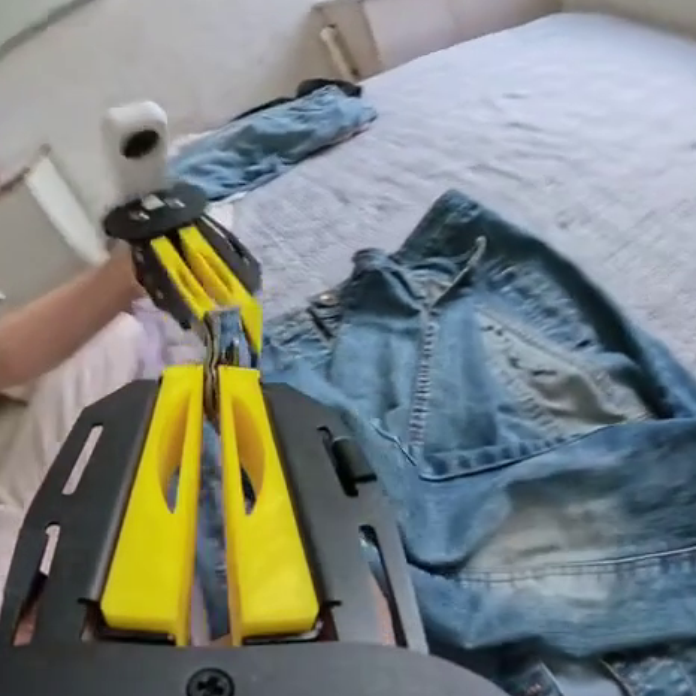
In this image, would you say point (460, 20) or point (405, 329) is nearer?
point (405, 329)

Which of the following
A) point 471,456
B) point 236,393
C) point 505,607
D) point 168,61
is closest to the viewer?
point 236,393

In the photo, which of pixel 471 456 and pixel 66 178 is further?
pixel 66 178

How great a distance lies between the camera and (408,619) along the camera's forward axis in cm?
6.2

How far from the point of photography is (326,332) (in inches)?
17.99

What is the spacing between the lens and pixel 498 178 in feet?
2.053

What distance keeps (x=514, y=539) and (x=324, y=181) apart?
0.653 metres

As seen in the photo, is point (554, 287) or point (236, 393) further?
point (554, 287)

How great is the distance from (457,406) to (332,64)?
1.673m

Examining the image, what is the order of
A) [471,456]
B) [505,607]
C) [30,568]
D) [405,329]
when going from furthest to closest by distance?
[405,329] > [471,456] > [505,607] > [30,568]

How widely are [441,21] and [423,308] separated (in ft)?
5.014

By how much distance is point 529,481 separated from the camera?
0.982 ft

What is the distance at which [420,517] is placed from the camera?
28.4 cm

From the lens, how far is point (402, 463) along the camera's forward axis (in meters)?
0.310

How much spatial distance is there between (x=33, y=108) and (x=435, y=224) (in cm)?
149.2

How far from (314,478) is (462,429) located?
264 millimetres

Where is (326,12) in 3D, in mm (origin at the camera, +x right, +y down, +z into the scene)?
(11, -1285, 1352)

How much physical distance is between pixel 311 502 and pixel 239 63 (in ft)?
5.690

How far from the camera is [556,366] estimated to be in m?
0.355

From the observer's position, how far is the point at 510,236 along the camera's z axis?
1.517ft

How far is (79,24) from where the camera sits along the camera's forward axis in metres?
0.992

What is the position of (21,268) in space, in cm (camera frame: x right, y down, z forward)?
(-93.4, -25.2, 95.7)

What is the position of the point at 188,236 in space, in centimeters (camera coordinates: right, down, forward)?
(-10.2, -7.5, 25.8)
